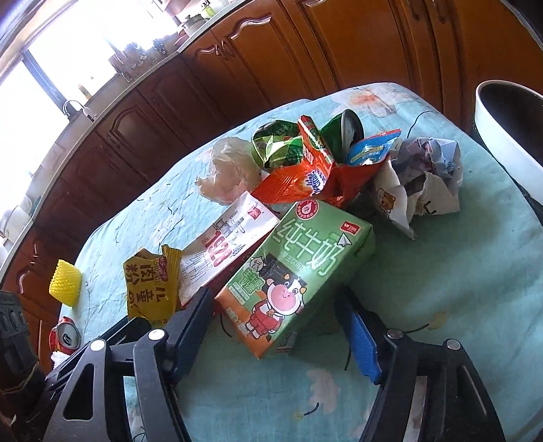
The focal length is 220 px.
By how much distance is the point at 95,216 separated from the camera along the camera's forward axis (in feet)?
3.536

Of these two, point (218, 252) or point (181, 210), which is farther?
point (181, 210)

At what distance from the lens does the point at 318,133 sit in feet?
0.403

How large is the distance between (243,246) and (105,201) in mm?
1424

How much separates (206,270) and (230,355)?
5.9 centimetres

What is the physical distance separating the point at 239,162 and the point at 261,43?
2.795 ft

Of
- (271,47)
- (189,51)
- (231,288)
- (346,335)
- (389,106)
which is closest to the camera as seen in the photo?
(346,335)

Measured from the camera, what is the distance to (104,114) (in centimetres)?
91.8

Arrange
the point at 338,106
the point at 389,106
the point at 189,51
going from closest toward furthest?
1. the point at 389,106
2. the point at 338,106
3. the point at 189,51

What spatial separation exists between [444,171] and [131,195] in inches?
59.19

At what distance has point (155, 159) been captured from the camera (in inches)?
48.83

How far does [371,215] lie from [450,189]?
0.177 feet

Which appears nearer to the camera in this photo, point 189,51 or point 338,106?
point 338,106

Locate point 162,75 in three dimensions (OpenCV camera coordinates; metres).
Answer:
(-0.689, -0.937, 1.049)

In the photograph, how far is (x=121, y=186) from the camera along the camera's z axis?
1.148m

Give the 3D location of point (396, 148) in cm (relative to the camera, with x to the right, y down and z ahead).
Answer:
(6.8, -4.0, 10.2)

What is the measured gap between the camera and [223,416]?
100 mm

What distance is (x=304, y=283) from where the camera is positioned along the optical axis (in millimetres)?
95

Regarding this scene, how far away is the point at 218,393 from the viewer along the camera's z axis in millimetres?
111

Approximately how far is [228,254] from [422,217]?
12.2 cm

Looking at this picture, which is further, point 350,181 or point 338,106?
point 338,106

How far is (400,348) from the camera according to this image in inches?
2.37

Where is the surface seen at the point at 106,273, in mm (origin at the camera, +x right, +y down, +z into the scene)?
(-306, 92, 315)
